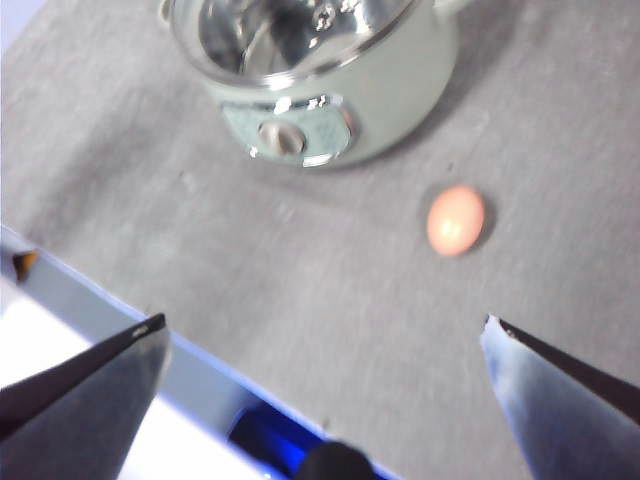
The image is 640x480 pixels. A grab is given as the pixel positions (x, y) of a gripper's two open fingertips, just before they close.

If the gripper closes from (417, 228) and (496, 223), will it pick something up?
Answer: Yes

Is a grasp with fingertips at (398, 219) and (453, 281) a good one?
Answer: No

